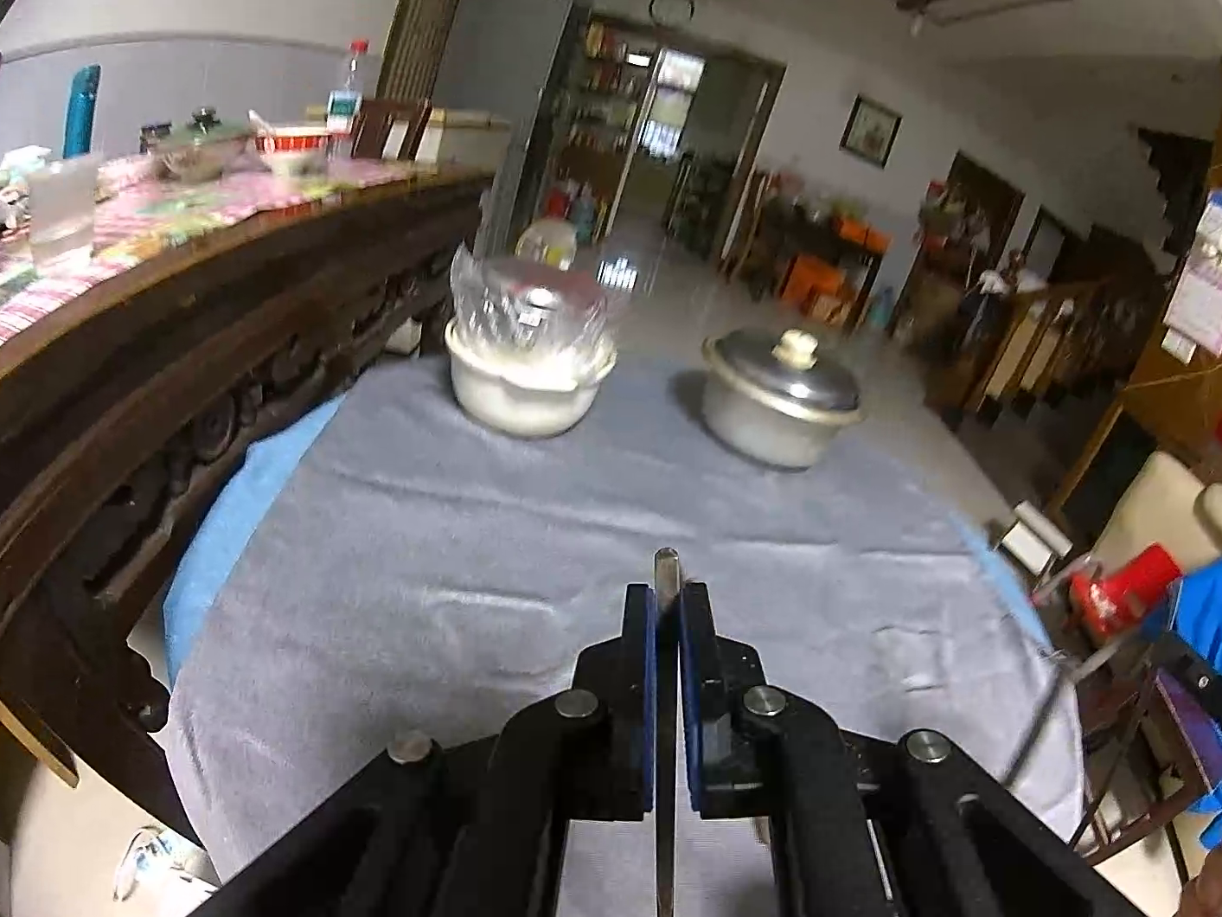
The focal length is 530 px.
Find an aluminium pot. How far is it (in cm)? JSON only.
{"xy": [776, 401], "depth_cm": 57.4}
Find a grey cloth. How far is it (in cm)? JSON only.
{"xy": [430, 573], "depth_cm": 36.5}
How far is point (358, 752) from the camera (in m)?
0.24
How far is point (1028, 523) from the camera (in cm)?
177.3
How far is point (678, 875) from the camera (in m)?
0.23
